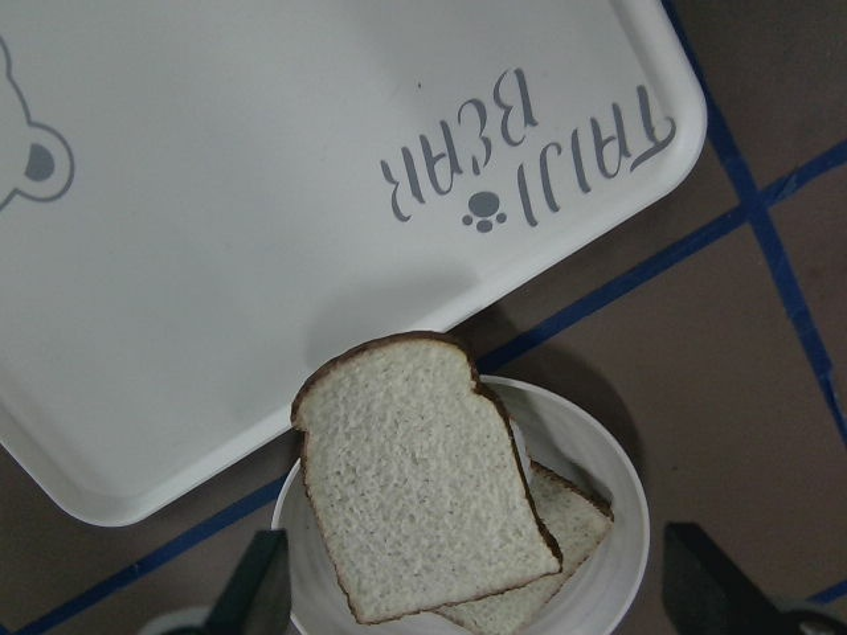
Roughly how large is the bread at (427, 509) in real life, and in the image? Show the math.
Actual size ~ 13.5 cm
Edge pixels: (365, 343), (462, 600)
Size in pixels = sqrt((462 - 365)**2 + (600 - 343)**2) = 275 px
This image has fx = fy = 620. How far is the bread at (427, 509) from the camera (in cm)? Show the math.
Depth = focal length * actual size / size in pixels = 620 * 13.5 / 275 = 30.4 cm
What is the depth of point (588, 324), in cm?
31.8
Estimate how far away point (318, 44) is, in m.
0.276
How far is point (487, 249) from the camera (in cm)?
30.4
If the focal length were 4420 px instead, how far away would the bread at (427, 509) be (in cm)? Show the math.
Depth = focal length * actual size / size in pixels = 4420 * 13.5 / 275 = 217.0 cm
